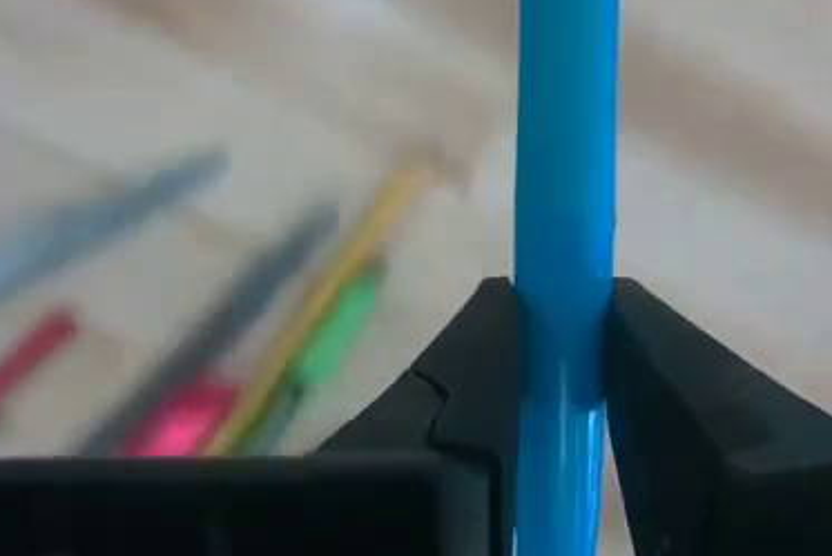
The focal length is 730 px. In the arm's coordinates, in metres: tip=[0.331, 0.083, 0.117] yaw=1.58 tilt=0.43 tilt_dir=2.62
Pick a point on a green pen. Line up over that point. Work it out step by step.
Green pen: pixel (320, 358)
Spot straight below the gripper: (421, 243)
Offset right in the image ~ -0.033 m
Offset up in the image ~ -0.035 m
Image right, in the arm's axes = (cos(yaw), sin(yaw)) = (cos(1.58), sin(1.58)) = (-0.009, 1.000)
Image up, in the arm's axes = (-sin(yaw), cos(yaw)) = (-1.000, -0.009)
Move = offset right * image right + offset up * image up = -0.033 * (-0.009, 1.000) + (-0.035) * (-1.000, -0.009) = (0.035, -0.033) m
Target = tip + move = (0.331, 0.083) + (0.035, -0.033) = (0.366, 0.050) m
Length of the move = sqrt(0.035**2 + (-0.033)**2) = 0.048 m
Already lined up (within 0.02 m)? 0.048 >= 0.02, so no
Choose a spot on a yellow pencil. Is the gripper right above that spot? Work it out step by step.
Yellow pencil: pixel (409, 179)
Spot straight below the gripper: (421, 243)
Offset right in the image ~ -0.005 m
Offset up in the image ~ 0.021 m
Image right, in the arm's axes = (cos(yaw), sin(yaw)) = (cos(1.58), sin(1.58)) = (-0.009, 1.000)
Image up, in the arm's axes = (-sin(yaw), cos(yaw)) = (-1.000, -0.009)
Move = offset right * image right + offset up * image up = -0.005 * (-0.009, 1.000) + 0.021 * (-1.000, -0.009) = (-0.021, -0.005) m
Target = tip + move = (0.331, 0.083) + (-0.021, -0.005) = (0.310, 0.078) m
Length of the move = sqrt((-0.021)**2 + (-0.005)**2) = 0.022 m
Lined up (within 0.02 m)? 0.022 >= 0.02, so no
